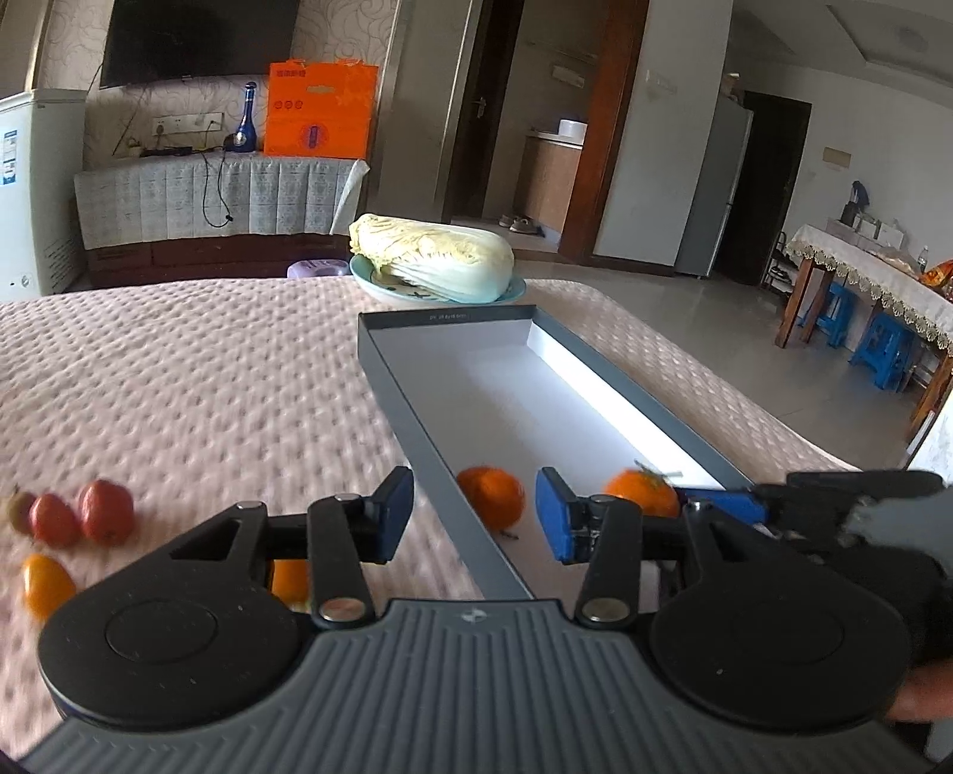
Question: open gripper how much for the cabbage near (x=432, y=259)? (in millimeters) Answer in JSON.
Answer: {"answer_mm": 76}

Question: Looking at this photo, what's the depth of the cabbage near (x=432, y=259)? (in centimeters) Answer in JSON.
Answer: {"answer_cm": 47.1}

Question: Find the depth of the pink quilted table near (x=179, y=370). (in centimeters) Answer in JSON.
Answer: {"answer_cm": 30.4}

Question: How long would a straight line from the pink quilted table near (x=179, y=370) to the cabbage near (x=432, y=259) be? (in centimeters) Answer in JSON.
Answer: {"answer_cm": 28.3}

